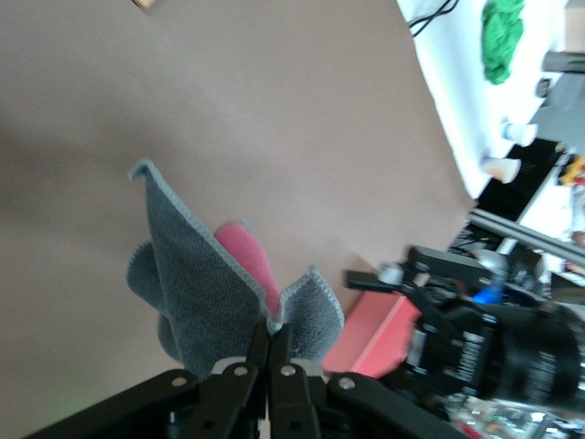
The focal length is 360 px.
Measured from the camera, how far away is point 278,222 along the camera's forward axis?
2.144 feet

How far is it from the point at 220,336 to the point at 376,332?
706 mm

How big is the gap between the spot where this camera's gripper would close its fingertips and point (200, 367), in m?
0.038

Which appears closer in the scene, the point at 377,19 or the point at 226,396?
the point at 226,396

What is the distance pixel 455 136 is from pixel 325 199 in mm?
456

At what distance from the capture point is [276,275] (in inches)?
27.66

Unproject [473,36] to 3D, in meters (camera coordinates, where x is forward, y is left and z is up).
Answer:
(0.815, -0.412, 0.435)

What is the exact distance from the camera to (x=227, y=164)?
54.5 cm

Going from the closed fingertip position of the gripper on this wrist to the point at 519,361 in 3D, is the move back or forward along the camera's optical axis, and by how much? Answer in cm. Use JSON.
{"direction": "forward", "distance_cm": 7.0}

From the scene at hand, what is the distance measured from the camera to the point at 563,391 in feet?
0.736

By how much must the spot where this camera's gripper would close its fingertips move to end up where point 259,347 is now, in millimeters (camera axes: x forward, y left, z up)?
(-25, 4, 14)

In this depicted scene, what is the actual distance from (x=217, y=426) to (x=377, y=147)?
72.2cm

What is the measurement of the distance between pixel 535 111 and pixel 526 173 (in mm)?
612

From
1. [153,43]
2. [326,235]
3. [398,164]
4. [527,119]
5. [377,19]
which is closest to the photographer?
[153,43]

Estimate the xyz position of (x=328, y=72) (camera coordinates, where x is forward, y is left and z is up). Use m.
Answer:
(0.600, -0.056, 0.256)

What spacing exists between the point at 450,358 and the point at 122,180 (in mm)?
423

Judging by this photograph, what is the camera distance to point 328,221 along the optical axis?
74.0 cm

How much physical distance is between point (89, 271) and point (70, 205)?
0.096m

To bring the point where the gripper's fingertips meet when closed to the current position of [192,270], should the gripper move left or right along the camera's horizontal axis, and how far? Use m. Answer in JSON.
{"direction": "left", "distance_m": 0.041}

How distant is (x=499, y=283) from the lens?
289mm

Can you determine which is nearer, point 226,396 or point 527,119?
point 226,396

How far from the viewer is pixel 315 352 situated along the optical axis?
177 mm

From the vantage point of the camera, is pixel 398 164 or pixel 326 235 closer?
pixel 326 235

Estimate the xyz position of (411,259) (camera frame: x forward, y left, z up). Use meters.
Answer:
(0.302, -0.099, -0.031)

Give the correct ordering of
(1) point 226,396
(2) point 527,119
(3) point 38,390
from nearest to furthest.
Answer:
1. (1) point 226,396
2. (3) point 38,390
3. (2) point 527,119

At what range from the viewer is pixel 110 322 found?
518 millimetres

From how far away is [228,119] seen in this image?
0.519 m
